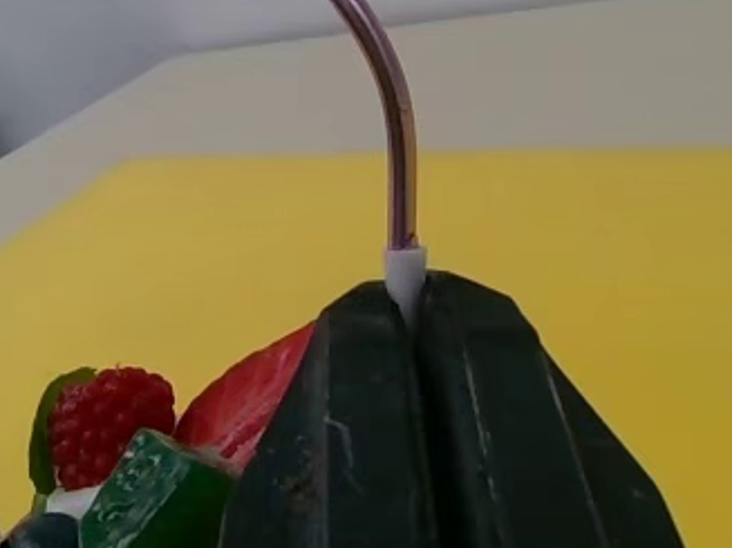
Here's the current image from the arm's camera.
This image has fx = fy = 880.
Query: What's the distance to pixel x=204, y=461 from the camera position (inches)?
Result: It's roughly 4.3 in from the lens.
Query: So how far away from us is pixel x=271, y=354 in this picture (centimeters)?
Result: Maybe 12.9 cm.
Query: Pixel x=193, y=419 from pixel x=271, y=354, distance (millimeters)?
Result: roughly 15 mm
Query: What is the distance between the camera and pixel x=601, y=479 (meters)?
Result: The depth is 0.068 m.
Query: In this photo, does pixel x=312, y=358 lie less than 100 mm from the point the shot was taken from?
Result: yes
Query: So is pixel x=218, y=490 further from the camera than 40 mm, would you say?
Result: yes
